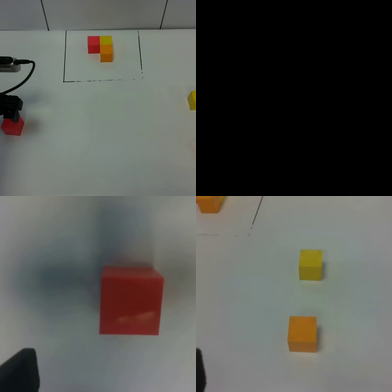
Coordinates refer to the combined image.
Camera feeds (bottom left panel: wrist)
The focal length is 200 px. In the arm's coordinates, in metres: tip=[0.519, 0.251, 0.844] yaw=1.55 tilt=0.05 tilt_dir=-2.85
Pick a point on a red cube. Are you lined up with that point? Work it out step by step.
Red cube: pixel (131, 301)
Where the gripper would land: (126, 313)
Offset right in the image ≈ 0.003 m
Offset up in the image ≈ 0.009 m
Image right, in the arm's axes = (cos(yaw), sin(yaw)) = (cos(1.55), sin(1.55)) = (0.021, 1.000)
Image up, in the arm's axes = (-sin(yaw), cos(yaw)) = (-1.000, 0.021)
Move = offset right × image right + offset up × image up = 0.003 × (0.021, 1.000) + 0.009 × (-1.000, 0.021) = (-0.009, 0.003) m
New position = tip + move = (0.519, 0.251) + (-0.009, 0.003) = (0.510, 0.254) m
Length of the move = √((-0.009)² + 0.003²) = 0.009 m
Lined up (within 0.02 m)? 0.009 < 0.02, so yes
